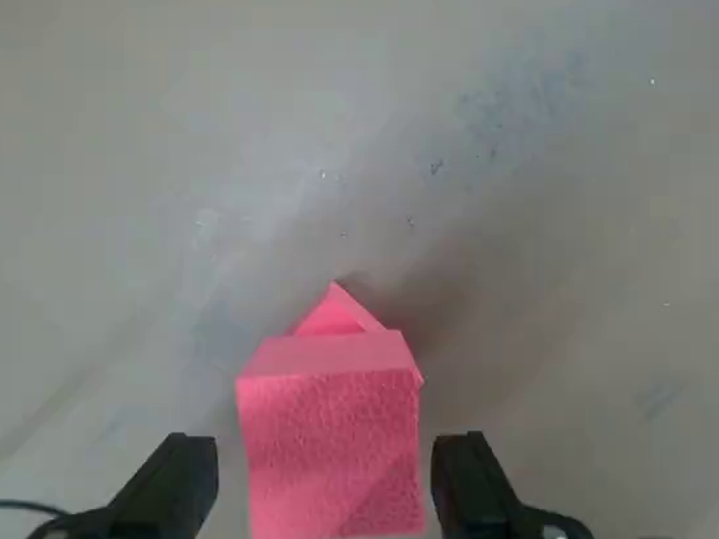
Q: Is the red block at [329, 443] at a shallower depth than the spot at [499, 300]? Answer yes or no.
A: Yes.
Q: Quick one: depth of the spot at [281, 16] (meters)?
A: It's about 0.27 m away.
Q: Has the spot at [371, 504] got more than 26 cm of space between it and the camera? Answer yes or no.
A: No.
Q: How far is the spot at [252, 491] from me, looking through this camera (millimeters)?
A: Roughly 165 mm from the viewpoint.
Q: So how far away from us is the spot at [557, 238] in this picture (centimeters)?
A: About 28 cm.
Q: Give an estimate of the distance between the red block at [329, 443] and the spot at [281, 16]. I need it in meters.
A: Just about 0.22 m.
